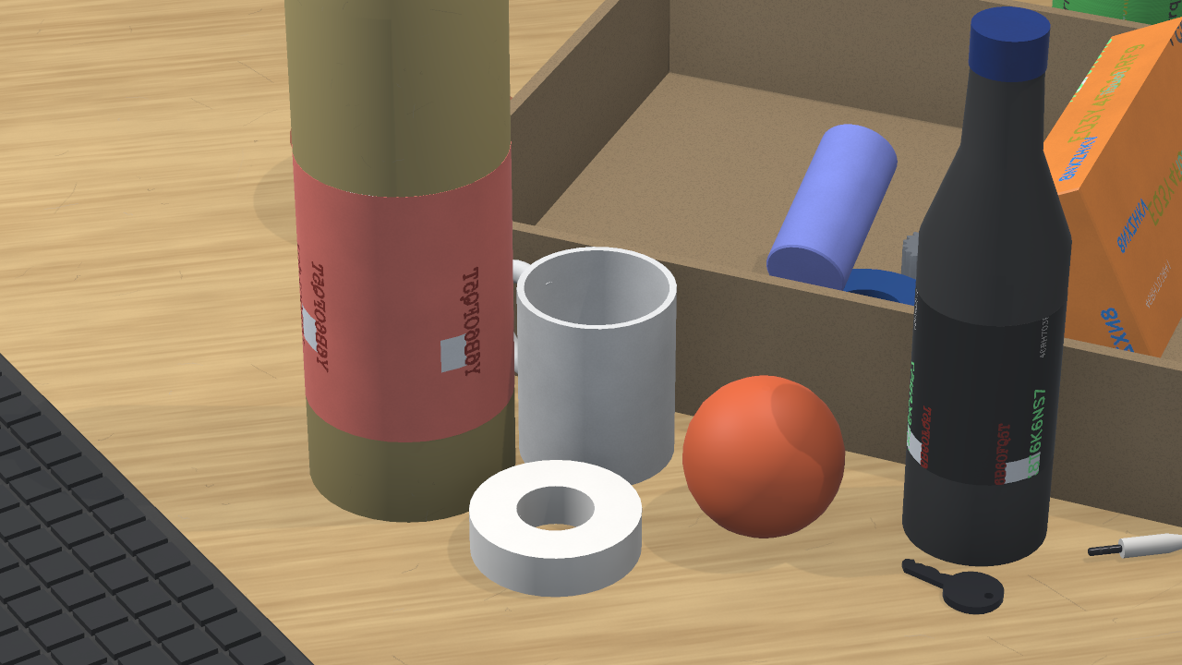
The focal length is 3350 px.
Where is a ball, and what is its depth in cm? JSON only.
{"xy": [764, 456], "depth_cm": 134.1}
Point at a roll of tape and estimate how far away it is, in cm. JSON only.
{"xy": [558, 552], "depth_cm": 134.2}
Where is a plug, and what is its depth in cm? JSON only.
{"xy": [1141, 546], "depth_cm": 136.7}
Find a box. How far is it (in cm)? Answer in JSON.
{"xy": [1124, 192], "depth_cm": 146.9}
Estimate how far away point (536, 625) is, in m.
1.332
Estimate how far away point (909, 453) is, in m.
1.367
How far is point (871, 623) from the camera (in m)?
1.333
